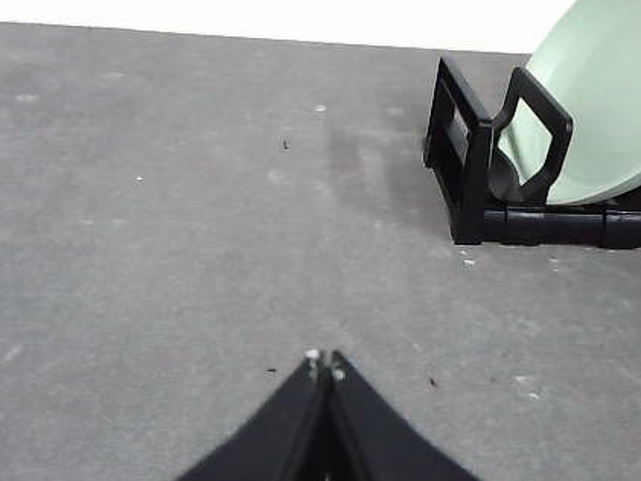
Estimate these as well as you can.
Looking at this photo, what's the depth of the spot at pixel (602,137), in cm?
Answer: Estimated at 43.5cm.
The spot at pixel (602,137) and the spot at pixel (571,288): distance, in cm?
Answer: approx 11.2cm
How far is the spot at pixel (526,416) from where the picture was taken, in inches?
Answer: It's roughly 11.7in from the lens.
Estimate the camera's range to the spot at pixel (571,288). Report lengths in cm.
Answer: Roughly 38.3cm from the viewpoint.
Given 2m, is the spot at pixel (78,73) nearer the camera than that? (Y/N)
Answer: Y
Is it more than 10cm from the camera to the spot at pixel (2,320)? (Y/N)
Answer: Y
